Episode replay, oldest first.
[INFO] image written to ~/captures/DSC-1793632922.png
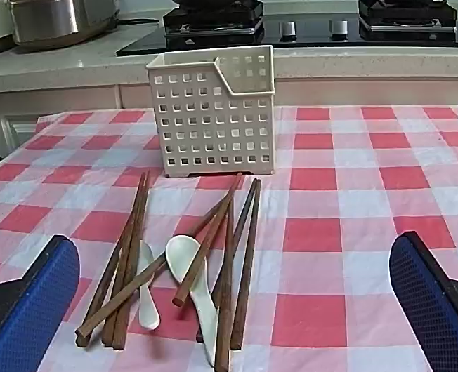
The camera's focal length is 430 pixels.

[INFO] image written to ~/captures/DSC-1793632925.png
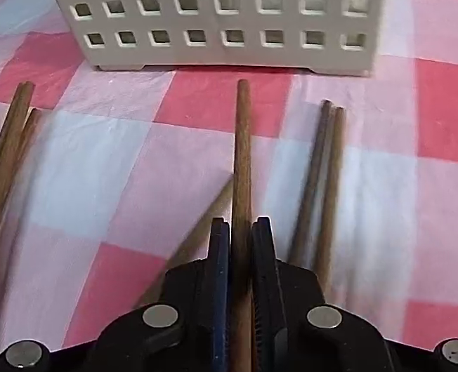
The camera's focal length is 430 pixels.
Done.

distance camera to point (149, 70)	0.208 metres.
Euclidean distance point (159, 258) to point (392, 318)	0.084 metres.
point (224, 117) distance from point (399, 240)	0.090 metres.
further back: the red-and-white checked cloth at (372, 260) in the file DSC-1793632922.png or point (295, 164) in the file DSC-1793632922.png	Point (295, 164) in the file DSC-1793632922.png.
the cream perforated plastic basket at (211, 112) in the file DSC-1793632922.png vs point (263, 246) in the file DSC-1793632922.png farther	The cream perforated plastic basket at (211, 112) in the file DSC-1793632922.png.
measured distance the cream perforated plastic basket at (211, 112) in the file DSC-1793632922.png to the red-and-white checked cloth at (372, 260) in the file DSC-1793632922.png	0.254 metres.
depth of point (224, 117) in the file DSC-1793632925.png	0.186 metres.
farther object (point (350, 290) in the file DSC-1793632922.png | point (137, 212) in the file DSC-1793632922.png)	Point (137, 212) in the file DSC-1793632922.png.
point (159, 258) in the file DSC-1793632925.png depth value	0.157 metres.
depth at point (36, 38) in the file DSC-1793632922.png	0.991 metres.
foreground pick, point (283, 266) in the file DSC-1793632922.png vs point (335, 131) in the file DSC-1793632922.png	Point (283, 266) in the file DSC-1793632922.png.
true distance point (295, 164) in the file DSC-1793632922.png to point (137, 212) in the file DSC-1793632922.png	0.216 metres.
